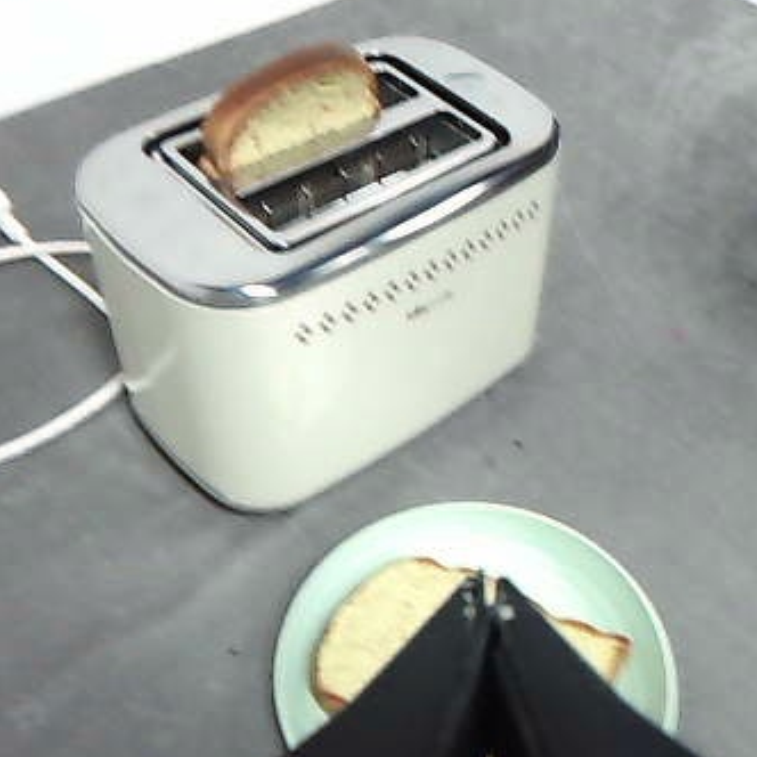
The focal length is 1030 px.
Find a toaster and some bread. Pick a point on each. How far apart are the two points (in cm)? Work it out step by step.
Toaster: pixel (304, 315), depth ≈ 48.9 cm
Bread: pixel (311, 103), depth ≈ 52.1 cm
Difference across the image ≈ 10.9 cm
Depth difference = 52.1 - 48.9 = 3.2 cm
Distance = √(difference across the image² + depth difference²) = √(10.9² + 3.2²) = 11.4 cm
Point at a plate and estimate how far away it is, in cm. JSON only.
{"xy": [552, 562], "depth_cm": 58.3}
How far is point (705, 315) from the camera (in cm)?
73.9
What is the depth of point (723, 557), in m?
0.600
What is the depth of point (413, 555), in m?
0.581
